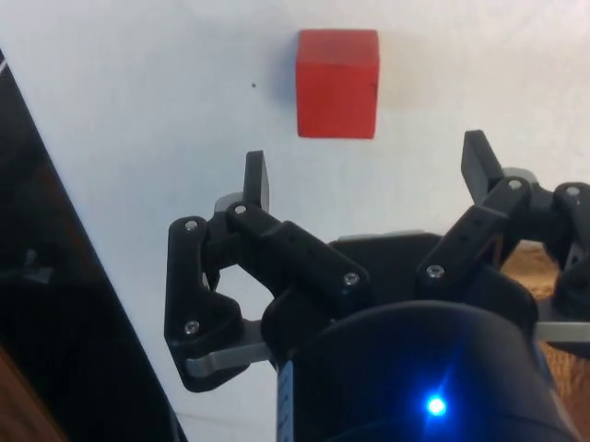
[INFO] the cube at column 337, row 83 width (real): 0.046 m
